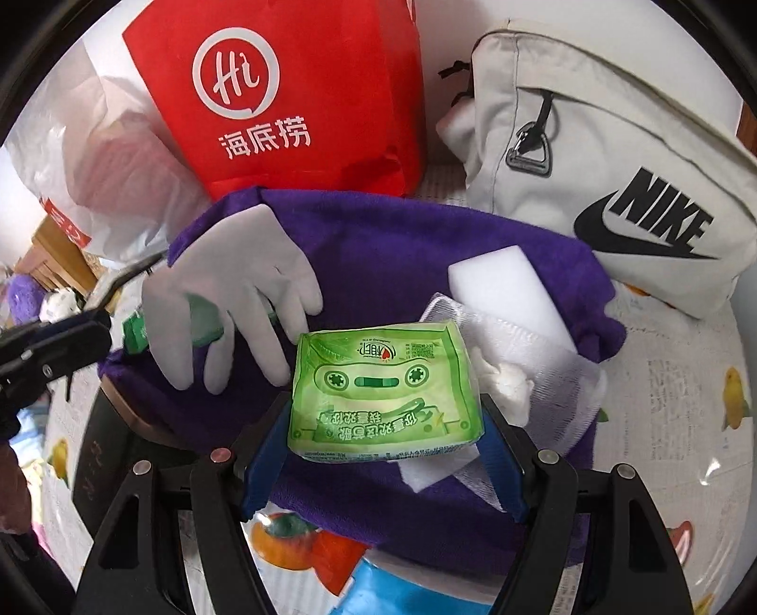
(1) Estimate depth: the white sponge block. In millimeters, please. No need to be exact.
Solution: 159
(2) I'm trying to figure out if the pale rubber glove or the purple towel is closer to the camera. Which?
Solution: pale rubber glove
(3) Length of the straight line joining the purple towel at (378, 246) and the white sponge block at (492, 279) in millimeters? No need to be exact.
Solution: 96
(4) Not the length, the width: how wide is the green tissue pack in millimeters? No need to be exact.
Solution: 72
